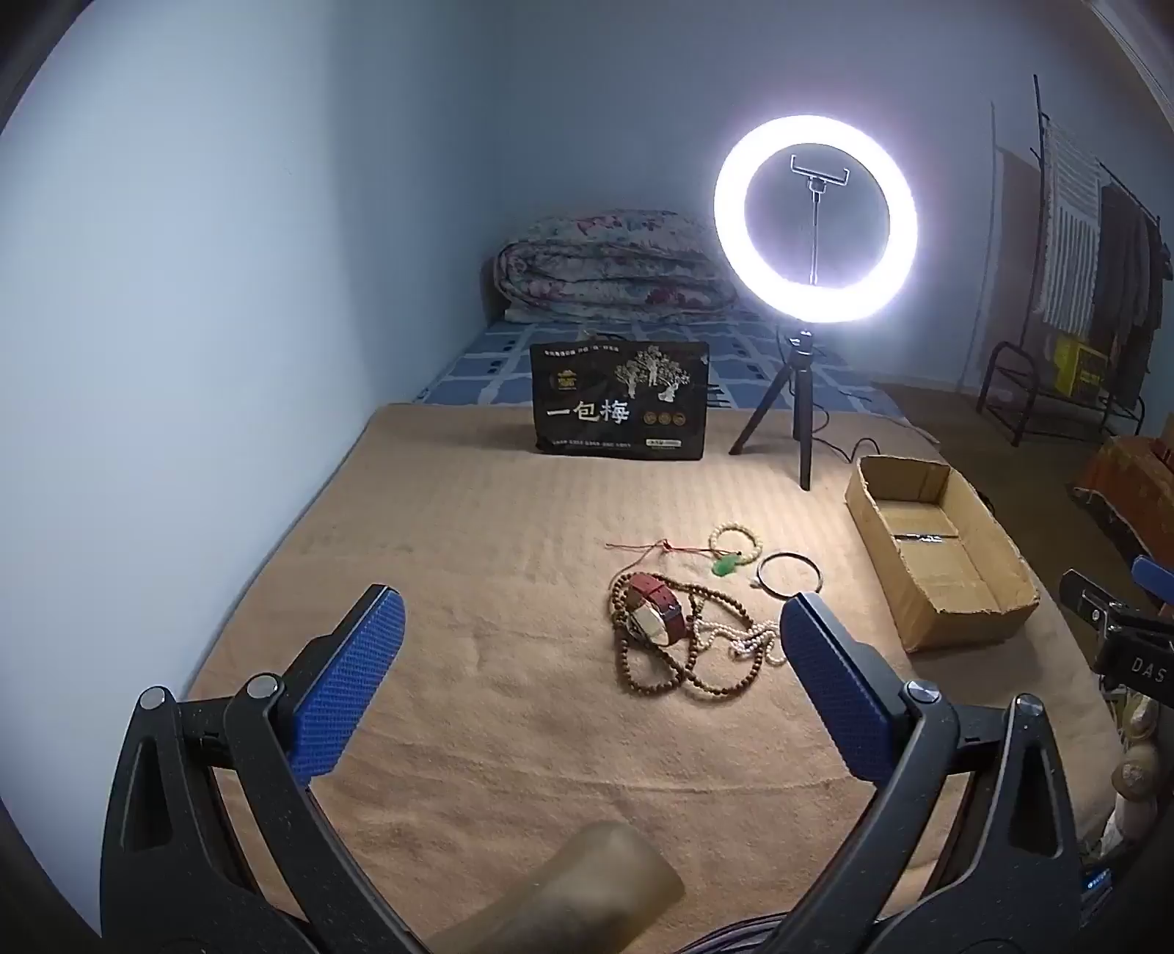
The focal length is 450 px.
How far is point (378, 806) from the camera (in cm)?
23.0
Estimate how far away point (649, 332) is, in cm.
120.3
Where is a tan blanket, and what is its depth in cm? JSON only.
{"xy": [499, 737], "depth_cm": 29.2}
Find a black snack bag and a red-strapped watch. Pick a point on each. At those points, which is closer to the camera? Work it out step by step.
Black snack bag: pixel (605, 398), depth ≈ 61.1 cm
Red-strapped watch: pixel (650, 588), depth ≈ 34.4 cm
Depths: 34.4 < 61.1
Closer: red-strapped watch
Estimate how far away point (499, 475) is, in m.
0.590
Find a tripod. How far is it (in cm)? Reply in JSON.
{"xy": [797, 369], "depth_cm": 54.6}
